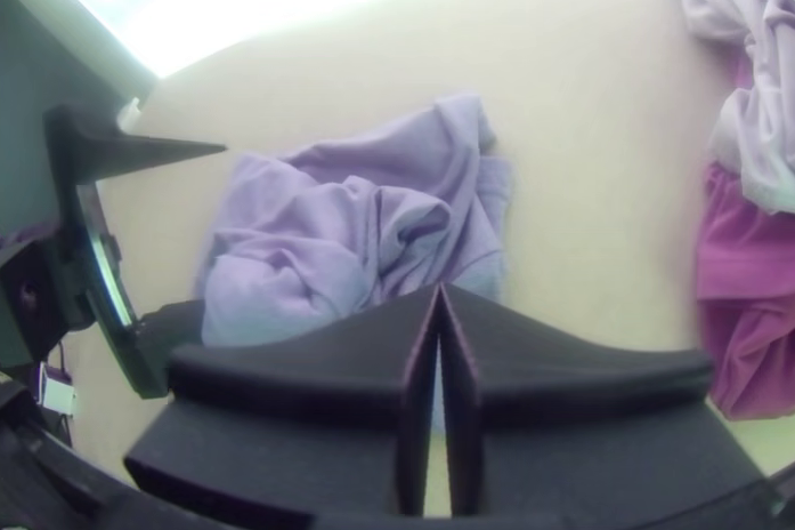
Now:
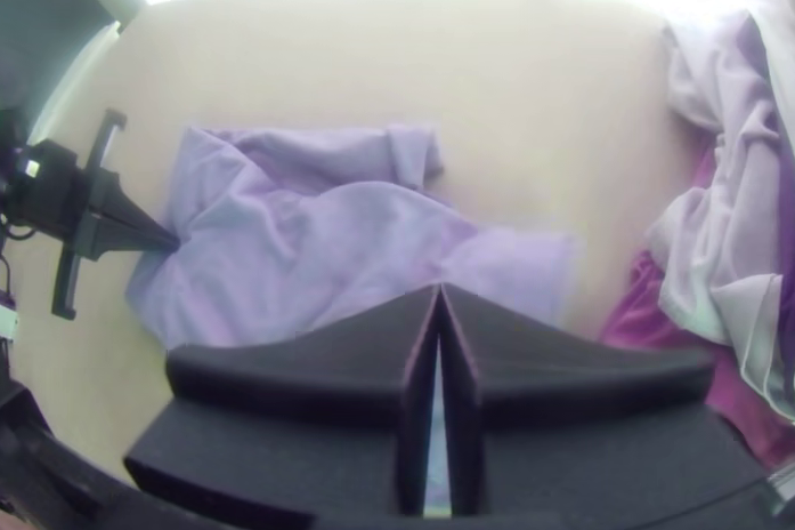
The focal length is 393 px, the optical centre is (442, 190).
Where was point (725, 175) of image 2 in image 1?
[763, 62]
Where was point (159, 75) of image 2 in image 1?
[190, 132]
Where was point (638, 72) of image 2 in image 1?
[655, 14]
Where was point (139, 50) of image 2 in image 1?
[165, 116]
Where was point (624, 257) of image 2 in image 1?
[695, 175]
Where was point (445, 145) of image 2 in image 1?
[492, 117]
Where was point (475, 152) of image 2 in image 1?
[524, 115]
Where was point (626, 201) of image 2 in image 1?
[680, 125]
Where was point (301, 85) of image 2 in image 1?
[337, 101]
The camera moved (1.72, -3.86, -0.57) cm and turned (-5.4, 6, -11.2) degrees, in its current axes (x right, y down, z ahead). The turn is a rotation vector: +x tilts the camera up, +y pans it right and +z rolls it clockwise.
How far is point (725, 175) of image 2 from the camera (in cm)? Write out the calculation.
Match in image 1: (763, 62)
Lens distortion: too large to triangulate
Depth ≈ 15.4 cm
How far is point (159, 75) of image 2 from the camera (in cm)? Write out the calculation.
Match in image 1: (190, 132)
Lens distortion: too large to triangulate
Depth ≈ 43.0 cm
